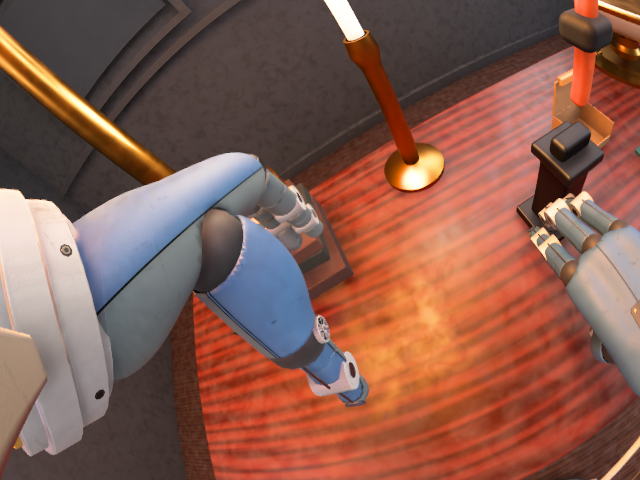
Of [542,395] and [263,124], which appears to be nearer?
[542,395]

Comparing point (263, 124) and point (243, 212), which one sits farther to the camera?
point (263, 124)

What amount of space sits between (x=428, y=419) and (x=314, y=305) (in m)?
0.313

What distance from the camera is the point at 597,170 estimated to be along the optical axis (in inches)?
14.03

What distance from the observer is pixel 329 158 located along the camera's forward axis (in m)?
1.963

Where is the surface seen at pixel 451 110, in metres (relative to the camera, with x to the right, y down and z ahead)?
(0.340, -0.335, 0.616)

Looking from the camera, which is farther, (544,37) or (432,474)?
(544,37)

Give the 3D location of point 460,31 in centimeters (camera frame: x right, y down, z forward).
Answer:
(102.7, -152.4, 146.3)

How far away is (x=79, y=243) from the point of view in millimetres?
62

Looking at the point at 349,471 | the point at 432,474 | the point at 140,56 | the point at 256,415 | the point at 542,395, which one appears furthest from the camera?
the point at 140,56

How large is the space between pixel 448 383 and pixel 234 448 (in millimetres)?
472

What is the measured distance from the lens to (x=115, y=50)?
99.1 centimetres

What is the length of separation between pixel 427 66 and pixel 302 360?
2.177 m

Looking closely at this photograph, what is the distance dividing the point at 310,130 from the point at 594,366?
1973mm

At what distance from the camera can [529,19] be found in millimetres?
1361

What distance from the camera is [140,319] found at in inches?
2.77

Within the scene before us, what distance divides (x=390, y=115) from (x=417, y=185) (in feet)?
0.537

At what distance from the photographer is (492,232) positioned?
44.2 centimetres

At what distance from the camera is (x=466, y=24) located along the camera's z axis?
1418mm

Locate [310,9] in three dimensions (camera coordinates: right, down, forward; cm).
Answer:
(-5.5, -132.9, 123.1)

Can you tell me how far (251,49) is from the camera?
1.342 m

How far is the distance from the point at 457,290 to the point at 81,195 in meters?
2.471

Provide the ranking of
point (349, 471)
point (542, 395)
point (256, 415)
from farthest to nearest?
point (256, 415), point (349, 471), point (542, 395)
